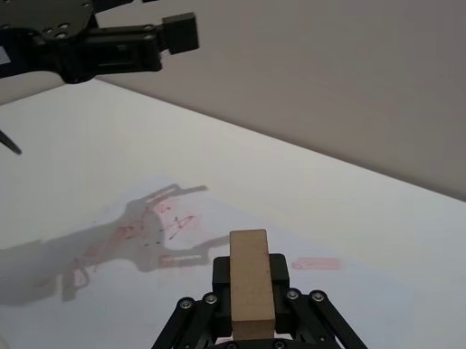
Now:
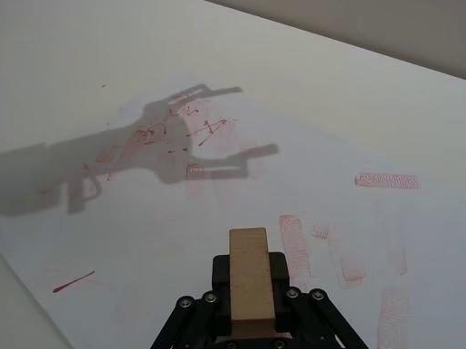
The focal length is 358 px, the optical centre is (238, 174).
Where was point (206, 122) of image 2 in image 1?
[176, 218]
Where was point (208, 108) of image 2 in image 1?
[178, 205]
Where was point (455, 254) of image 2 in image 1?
[366, 321]
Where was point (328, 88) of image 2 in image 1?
[275, 185]
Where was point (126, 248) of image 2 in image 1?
[109, 329]
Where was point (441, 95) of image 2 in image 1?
[363, 189]
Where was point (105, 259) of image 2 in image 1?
[92, 340]
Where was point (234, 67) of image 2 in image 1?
[201, 168]
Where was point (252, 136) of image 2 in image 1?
[214, 229]
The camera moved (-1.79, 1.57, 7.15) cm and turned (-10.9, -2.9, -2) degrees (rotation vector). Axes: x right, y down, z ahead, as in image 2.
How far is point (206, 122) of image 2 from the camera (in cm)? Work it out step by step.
Match in image 1: (176, 218)
Lens distortion: small
With the camera's turn undone = (176, 218) rotated by (10.9, 2.9, 2) degrees = (195, 148)
Disparity in y = 148 - 122 = 26 px
Pixels from centre = 148 - 174 = -26 px
Depth = (focal length * move down - pixels from centre * move ahead) / disparity = (358 * 1.57 - (-26) * 7.15) / 26 = (562.06 - (-185.9)) / 26 = 747.96 / 26 = 28.8 cm
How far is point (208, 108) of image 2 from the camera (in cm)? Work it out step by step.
Match in image 1: (178, 205)
Lens distortion: small
With the camera's turn undone = (178, 205) rotated by (10.9, 2.9, 2) degrees = (197, 135)
Disparity in y = 135 - 108 = 27 px
Pixels from centre = 135 - 174 = -39 px
Depth = (focal length * move down - pixels from centre * move ahead) / disparity = (358 * 1.57 - (-39) * 7.15) / 27 = (562.06 - (-278.85)) / 27 = 840.91 / 27 = 31.1 cm
